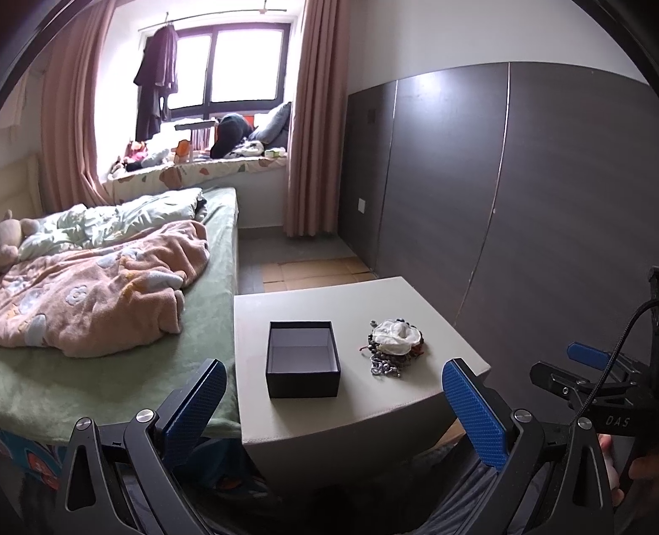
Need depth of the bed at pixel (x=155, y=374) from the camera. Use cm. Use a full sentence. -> In this image, the depth of the bed at pixel (x=155, y=374) is roughly 34.5 cm.
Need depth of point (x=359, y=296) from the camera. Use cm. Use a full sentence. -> In this image, the depth of point (x=359, y=296) is roughly 60.6 cm.
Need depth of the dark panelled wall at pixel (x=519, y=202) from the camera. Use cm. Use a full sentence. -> In this image, the depth of the dark panelled wall at pixel (x=519, y=202) is roughly 62.2 cm.
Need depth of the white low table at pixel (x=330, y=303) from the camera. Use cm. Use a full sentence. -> In this image, the depth of the white low table at pixel (x=330, y=303) is roughly 57.7 cm.
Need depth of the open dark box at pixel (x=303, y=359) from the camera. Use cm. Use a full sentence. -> In this image, the depth of the open dark box at pixel (x=303, y=359) is roughly 36.7 cm.
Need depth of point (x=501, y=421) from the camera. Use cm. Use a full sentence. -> In this image, the depth of point (x=501, y=421) is roughly 6.0 cm.
